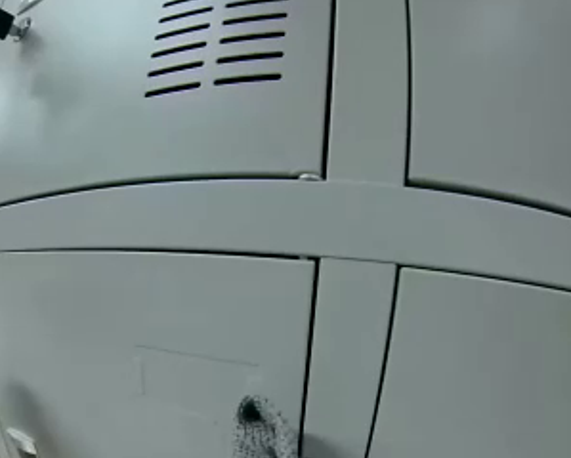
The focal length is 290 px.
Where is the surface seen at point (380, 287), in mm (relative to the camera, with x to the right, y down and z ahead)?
(37, 22, 108)

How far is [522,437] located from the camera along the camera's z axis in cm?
8.7

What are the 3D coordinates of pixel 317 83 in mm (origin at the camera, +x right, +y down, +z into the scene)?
(13, -61, 120)

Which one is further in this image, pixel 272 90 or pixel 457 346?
pixel 272 90

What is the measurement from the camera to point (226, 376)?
116 mm

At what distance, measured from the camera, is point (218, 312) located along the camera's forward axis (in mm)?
119

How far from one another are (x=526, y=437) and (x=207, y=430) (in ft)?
0.52

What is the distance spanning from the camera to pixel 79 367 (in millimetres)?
133

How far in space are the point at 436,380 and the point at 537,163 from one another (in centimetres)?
10.2

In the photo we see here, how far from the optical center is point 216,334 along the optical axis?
118 millimetres

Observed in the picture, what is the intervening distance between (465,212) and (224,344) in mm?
114

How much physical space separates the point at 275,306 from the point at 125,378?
93 millimetres

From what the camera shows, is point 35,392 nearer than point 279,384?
No

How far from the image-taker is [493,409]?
0.302 ft

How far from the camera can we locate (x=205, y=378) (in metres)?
0.12

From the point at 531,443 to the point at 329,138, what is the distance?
169 mm

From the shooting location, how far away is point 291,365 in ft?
0.36

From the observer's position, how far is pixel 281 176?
0.12 metres

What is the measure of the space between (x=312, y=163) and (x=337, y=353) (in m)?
0.08

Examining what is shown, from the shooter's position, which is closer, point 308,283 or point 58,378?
point 308,283

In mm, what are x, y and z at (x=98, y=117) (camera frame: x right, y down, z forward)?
(-96, -63, 142)
